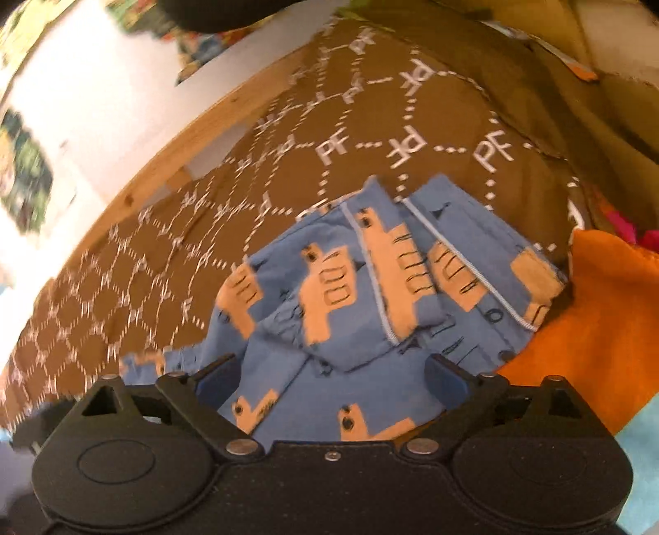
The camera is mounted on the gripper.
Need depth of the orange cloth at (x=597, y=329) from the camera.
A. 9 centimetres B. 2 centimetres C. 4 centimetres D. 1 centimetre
A.
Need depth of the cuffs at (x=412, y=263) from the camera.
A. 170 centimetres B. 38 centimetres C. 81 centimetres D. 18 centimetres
D.
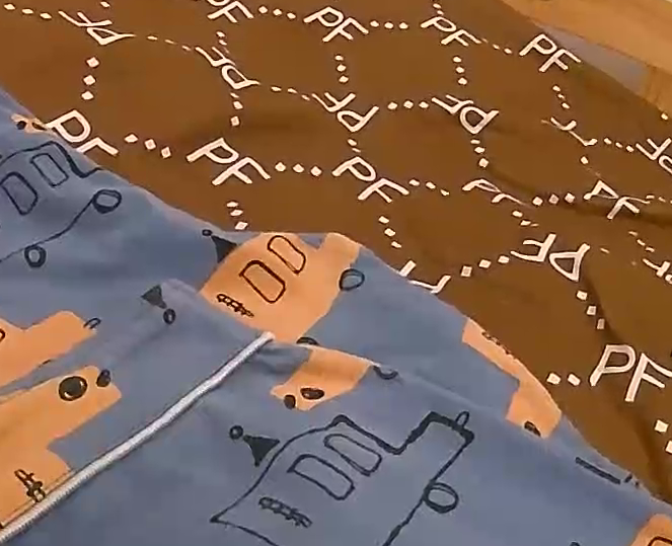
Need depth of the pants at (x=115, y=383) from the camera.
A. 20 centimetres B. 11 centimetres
A.
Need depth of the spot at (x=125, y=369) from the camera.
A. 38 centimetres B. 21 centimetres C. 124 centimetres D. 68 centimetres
B.
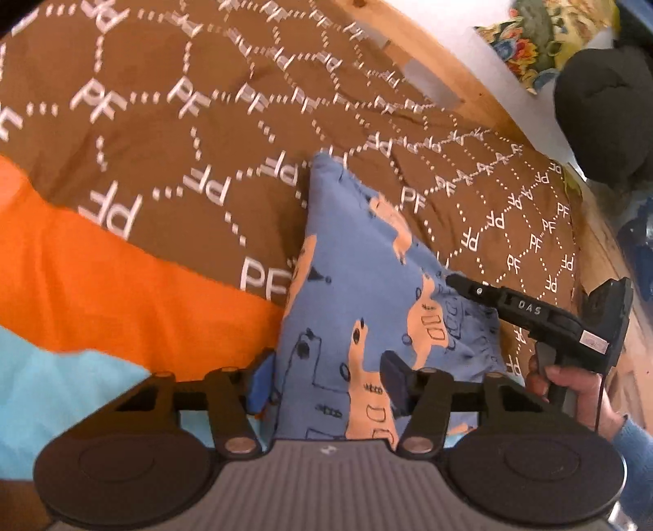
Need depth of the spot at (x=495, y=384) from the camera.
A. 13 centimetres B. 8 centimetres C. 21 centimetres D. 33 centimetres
B.
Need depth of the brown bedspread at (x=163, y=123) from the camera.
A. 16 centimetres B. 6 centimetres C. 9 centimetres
A.
